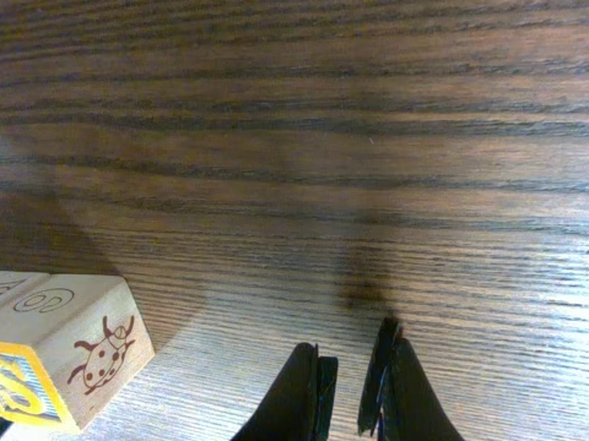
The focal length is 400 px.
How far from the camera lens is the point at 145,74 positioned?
0.092m

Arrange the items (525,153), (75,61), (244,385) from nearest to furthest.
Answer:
1. (525,153)
2. (75,61)
3. (244,385)

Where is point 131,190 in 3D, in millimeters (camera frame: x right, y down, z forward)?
(-42, -8, 107)

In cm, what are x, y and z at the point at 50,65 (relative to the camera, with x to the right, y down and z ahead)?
(-5.8, -3.7, 10.0)

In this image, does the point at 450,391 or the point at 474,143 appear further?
the point at 450,391

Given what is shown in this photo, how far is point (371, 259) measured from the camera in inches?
3.55

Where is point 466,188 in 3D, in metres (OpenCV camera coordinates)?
(0.034, -0.006, 0.076)

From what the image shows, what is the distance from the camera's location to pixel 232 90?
3.36 inches

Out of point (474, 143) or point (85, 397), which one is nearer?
point (474, 143)

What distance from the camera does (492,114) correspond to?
0.069 meters

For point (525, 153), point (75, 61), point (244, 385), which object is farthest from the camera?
point (244, 385)

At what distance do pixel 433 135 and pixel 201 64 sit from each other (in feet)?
0.165

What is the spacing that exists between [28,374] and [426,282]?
100 mm

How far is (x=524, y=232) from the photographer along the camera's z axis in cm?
7.5

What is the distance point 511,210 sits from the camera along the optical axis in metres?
0.075

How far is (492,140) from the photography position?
71mm

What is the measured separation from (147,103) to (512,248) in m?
0.086

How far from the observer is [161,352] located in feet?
0.434

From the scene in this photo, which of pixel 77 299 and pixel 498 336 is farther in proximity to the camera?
pixel 77 299

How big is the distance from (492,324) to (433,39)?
0.202 ft

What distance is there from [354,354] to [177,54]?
0.240 feet

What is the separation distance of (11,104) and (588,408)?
162mm

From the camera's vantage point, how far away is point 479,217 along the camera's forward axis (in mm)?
77
